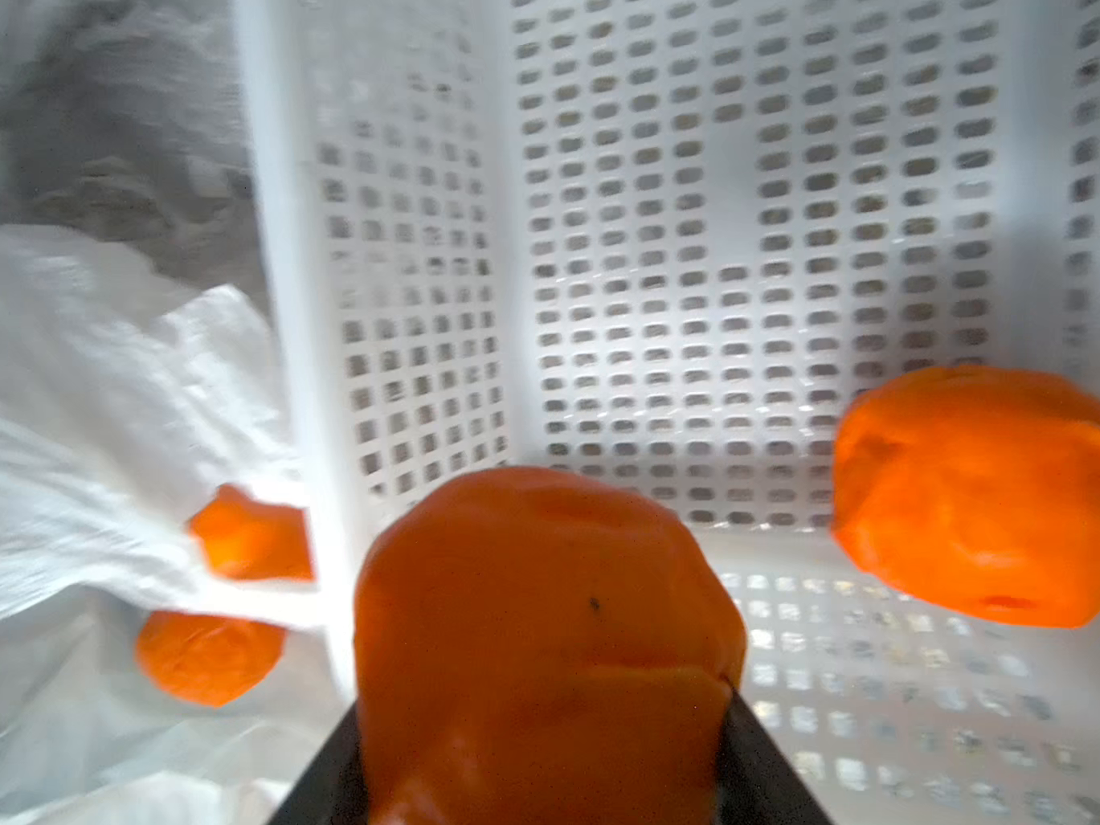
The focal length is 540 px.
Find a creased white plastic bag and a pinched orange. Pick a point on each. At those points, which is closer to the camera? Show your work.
Creased white plastic bag: at (35, 422), depth ≈ 18.9 cm
Pinched orange: at (550, 630), depth ≈ 7.4 cm
Comparison: 7.4 < 18.9
Closer: pinched orange
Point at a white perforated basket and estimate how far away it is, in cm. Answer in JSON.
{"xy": [662, 181], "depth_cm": 22.3}
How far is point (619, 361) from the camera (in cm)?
24.3
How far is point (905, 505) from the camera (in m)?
0.156
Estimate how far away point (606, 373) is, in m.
0.241
